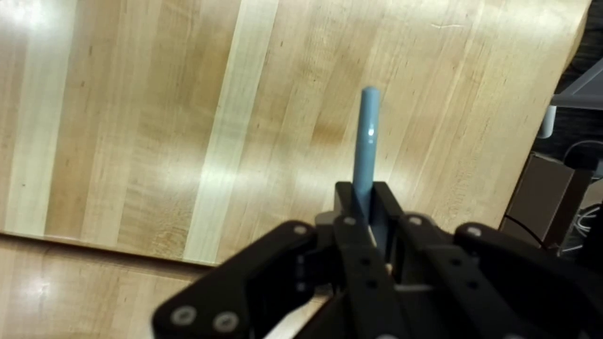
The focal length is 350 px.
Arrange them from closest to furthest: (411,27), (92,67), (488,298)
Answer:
(488,298), (92,67), (411,27)

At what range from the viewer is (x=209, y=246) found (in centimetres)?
28.6

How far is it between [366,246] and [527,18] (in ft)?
0.92

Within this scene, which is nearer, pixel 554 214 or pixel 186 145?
pixel 186 145

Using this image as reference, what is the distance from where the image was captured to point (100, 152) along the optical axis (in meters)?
0.26

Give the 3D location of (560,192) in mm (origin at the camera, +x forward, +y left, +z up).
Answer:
(1144, -854, -75)

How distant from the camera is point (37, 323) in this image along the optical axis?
0.28m

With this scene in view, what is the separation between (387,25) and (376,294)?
235 millimetres

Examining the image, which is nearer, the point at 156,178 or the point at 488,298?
the point at 488,298

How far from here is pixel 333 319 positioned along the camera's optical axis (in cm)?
8.4

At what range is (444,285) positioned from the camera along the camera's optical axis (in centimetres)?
8.8

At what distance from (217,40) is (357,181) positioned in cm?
15.9

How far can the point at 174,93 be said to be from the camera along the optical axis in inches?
9.99

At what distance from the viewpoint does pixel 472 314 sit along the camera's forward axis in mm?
75

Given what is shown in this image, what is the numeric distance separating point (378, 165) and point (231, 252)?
14.4cm

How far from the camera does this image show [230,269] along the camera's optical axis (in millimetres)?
98

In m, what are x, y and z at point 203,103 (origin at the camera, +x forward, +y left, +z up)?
(0.259, 0.074, 0.050)

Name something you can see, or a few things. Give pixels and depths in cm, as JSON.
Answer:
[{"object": "capped pen", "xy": [366, 141], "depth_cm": 16.2}]
